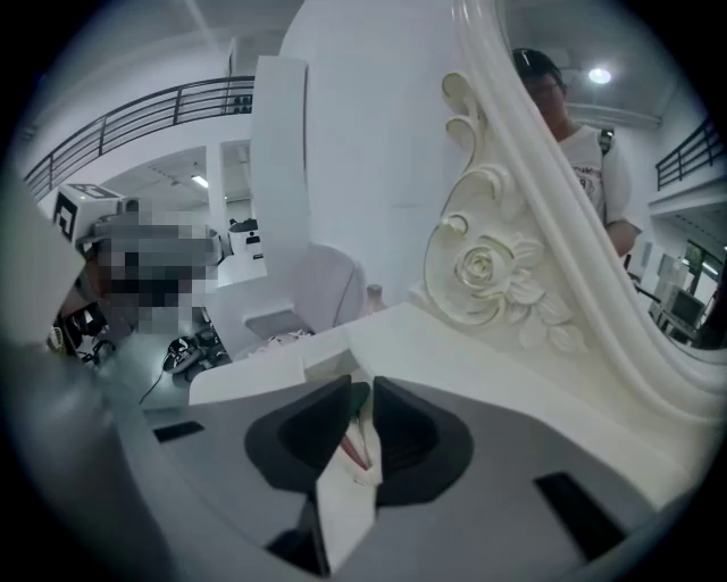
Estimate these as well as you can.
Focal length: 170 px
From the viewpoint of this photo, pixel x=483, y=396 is 5 inches away.
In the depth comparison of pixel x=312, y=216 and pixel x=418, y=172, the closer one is pixel x=418, y=172.
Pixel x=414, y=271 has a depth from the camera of 12 inches.
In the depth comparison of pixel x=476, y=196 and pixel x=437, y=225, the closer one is pixel x=476, y=196.
